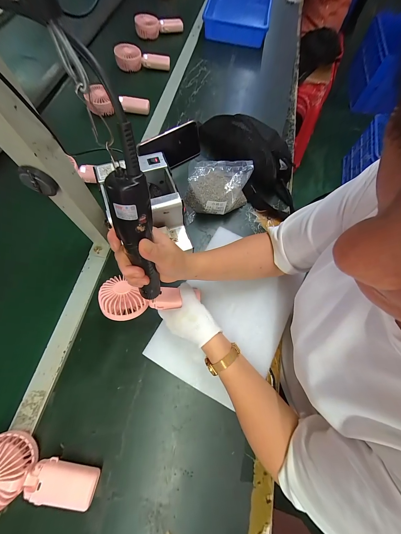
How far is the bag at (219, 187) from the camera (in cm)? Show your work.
Endpoints: (188, 172), (252, 172)
Real size ≈ 15.0 cm
Size in the image = 252 - 188 = 64 px
Focal length ≈ 200 px
Depth = focal length · real size / size in the image = 200 · 15.0 / 64 = 46.9 cm
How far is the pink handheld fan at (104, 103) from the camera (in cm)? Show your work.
Endpoints: (84, 94), (148, 115)
Real size ≈ 20.5 cm
Size in the image = √((148 - 84)² + (115 - 94)²) = 67 px
Depth = focal length · real size / size in the image = 200 · 20.5 / 67 = 61.2 cm
